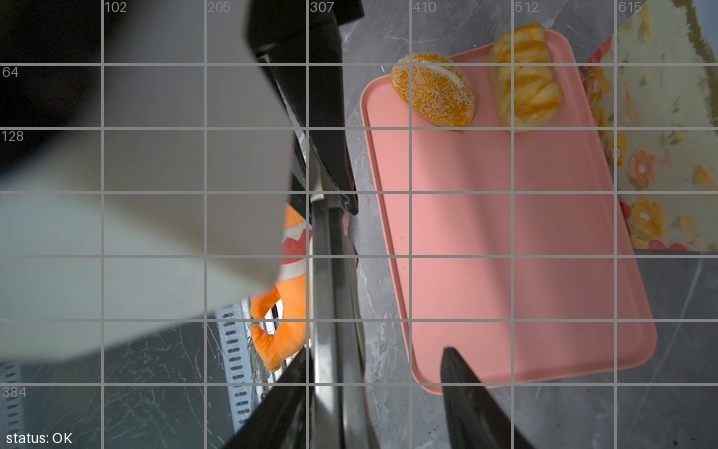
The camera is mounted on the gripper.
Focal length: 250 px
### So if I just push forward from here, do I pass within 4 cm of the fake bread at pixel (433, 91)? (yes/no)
no

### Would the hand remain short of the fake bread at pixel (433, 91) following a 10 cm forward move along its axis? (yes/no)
yes

